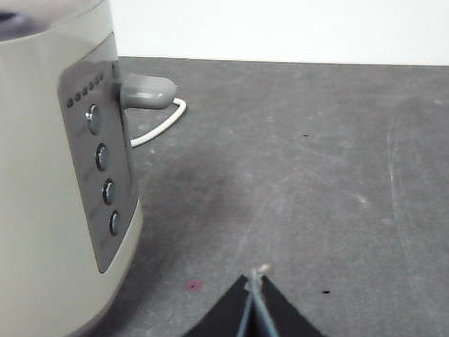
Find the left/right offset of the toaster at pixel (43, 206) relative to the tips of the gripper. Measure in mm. left by 94
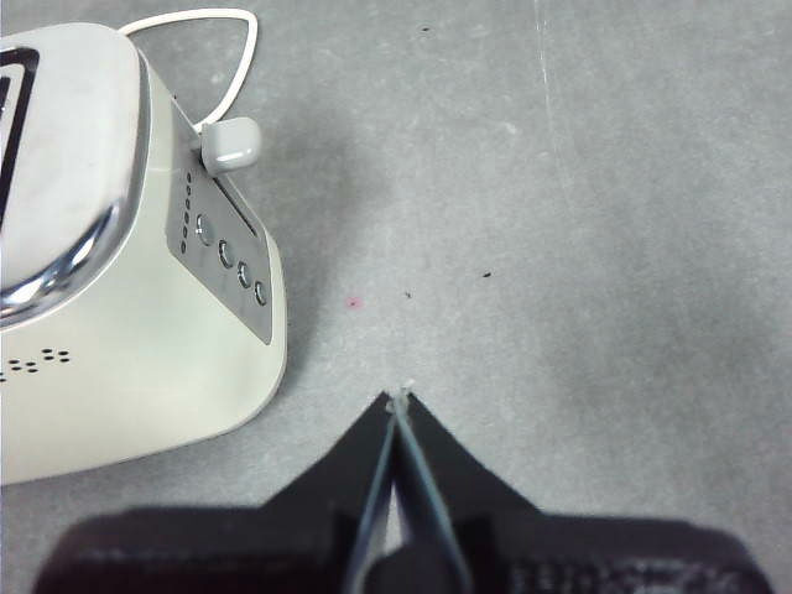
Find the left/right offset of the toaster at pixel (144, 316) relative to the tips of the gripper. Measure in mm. left by 103
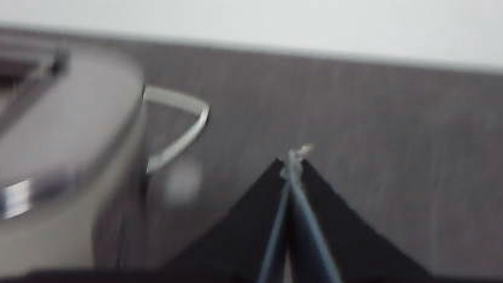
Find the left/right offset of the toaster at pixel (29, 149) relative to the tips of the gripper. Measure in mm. left by 111
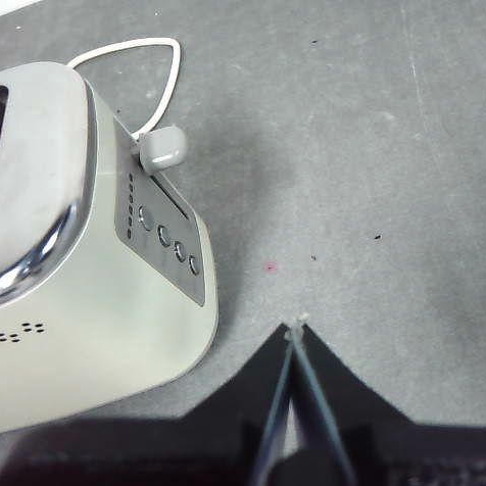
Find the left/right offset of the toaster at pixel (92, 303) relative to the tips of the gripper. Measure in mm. left by 103
